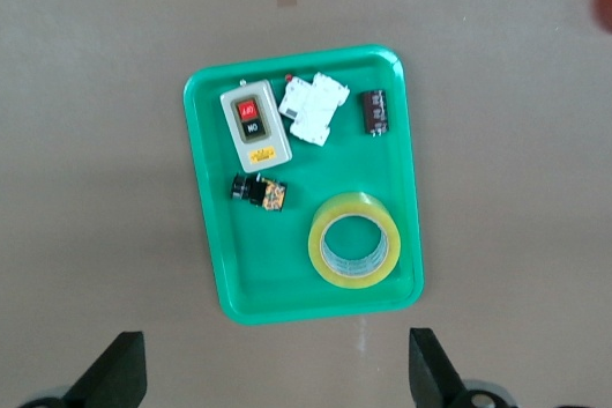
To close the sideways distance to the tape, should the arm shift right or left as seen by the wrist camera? right
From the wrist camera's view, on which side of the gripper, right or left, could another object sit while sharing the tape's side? right
